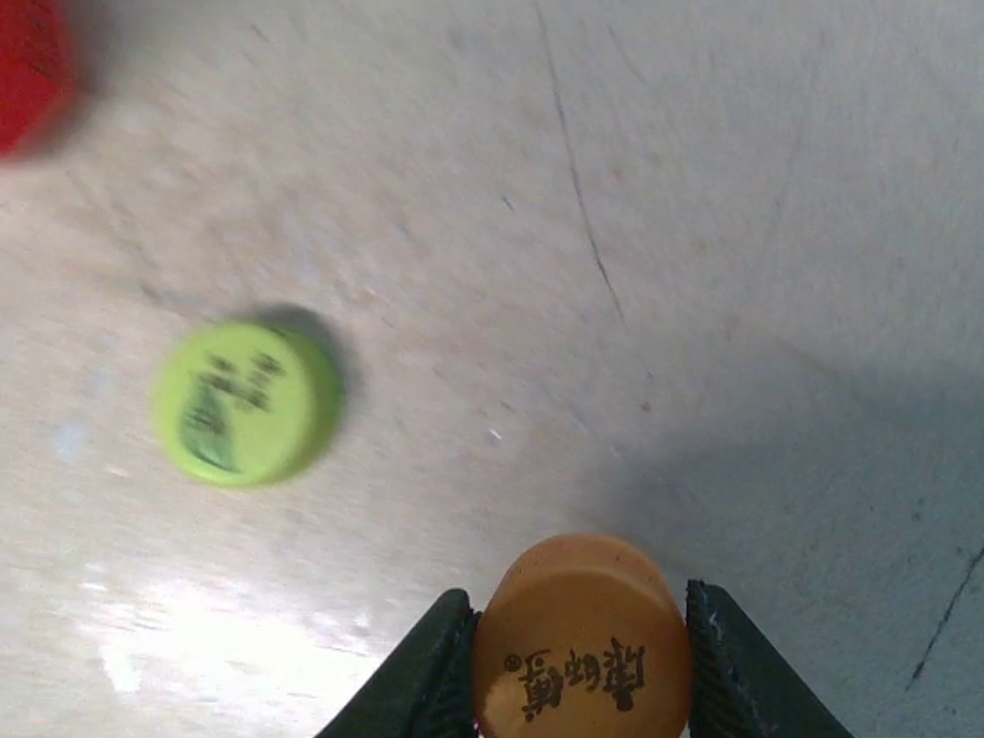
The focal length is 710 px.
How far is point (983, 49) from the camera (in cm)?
12.9
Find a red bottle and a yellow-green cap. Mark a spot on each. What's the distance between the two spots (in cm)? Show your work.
Red bottle: at (38, 81), depth ≈ 12.0 cm
Yellow-green cap: at (248, 394), depth ≈ 12.0 cm
Difference across the image ≈ 6.5 cm
Depth difference = 12.0 - 12.0 = 0.0 cm
Distance = √(difference across the image² + depth difference²) = √(6.5² + 0.0²) = 6.5 cm
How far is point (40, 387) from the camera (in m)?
0.132
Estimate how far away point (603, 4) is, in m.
0.132
